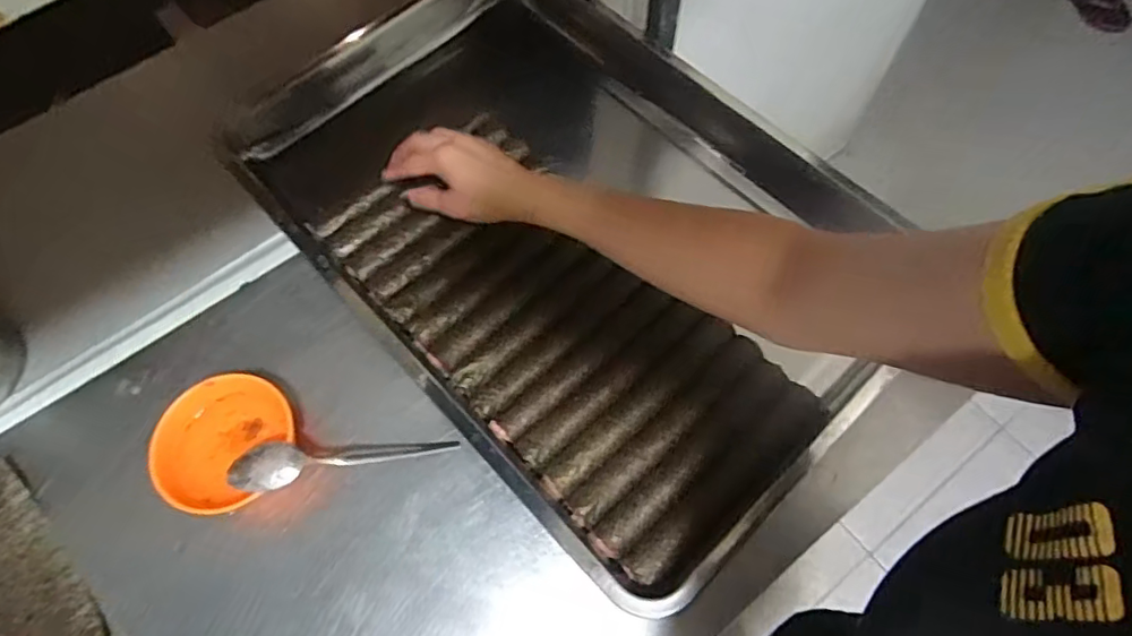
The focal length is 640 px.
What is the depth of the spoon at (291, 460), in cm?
50.7
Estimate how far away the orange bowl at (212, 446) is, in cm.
51.3
